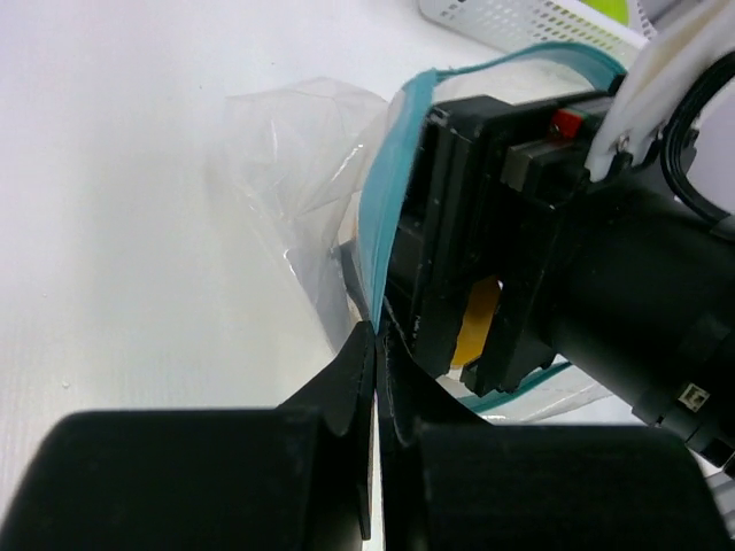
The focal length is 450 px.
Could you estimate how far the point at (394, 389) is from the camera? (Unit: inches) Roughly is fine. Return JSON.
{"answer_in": 4}
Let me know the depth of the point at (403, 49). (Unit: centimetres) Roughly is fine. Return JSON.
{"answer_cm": 41}
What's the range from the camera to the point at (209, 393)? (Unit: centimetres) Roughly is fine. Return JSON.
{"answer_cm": 28}
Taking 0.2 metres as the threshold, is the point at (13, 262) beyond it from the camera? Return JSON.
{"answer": true}
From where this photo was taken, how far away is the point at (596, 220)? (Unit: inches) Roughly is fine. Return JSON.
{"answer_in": 5}
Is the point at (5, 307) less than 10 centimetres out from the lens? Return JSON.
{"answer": false}
